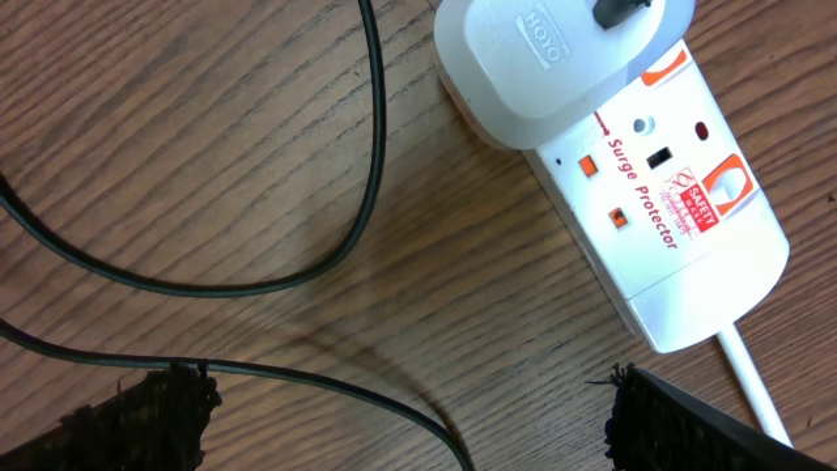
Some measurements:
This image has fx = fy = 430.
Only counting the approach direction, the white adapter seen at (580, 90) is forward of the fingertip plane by 0.046 meters.
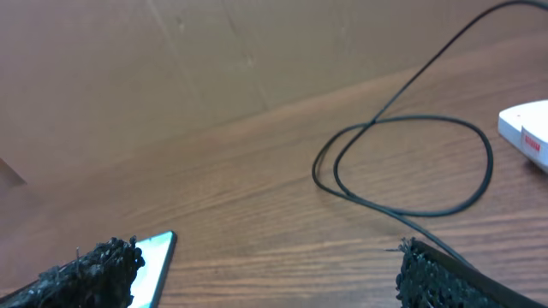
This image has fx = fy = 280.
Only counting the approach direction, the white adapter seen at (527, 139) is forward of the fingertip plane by 0.155 meters.
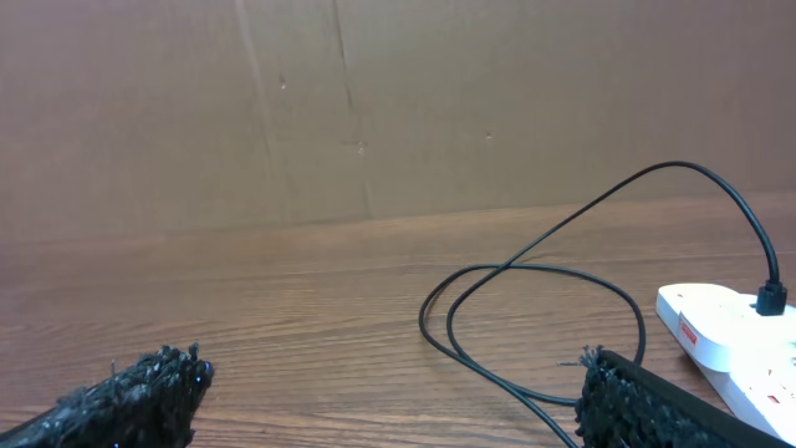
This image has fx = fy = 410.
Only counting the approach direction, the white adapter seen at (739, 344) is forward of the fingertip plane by 0.132 meters.
